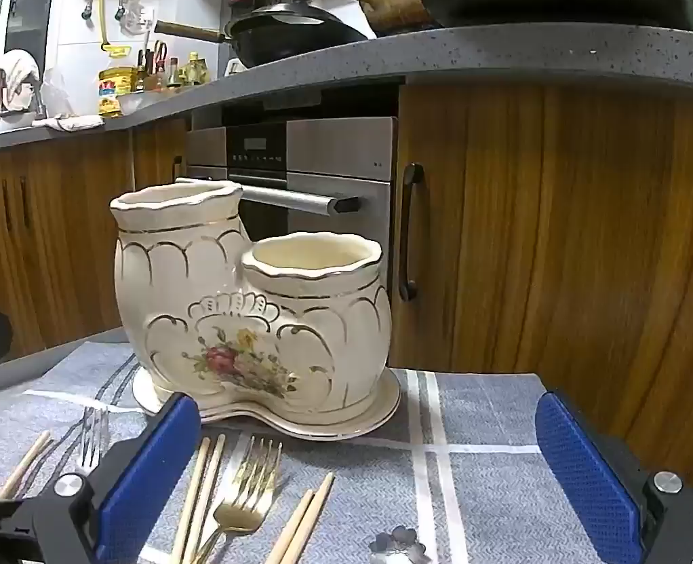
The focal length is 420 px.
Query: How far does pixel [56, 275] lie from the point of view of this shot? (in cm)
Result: 107.7 centimeters.
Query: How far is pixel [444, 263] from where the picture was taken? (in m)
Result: 0.435 meters.
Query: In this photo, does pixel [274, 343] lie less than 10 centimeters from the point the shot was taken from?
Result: No.
